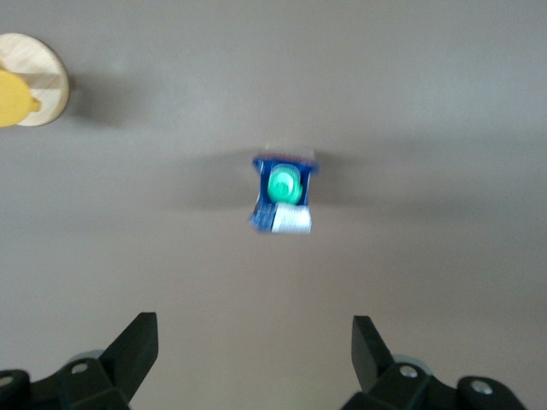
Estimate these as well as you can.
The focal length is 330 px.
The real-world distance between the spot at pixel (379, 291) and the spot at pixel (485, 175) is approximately 24.7 centimetres.
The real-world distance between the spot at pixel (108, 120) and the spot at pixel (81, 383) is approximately 48.8 centimetres.
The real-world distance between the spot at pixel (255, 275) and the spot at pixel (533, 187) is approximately 45.9 centimetres.
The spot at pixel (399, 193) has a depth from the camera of 51.5 centimetres.
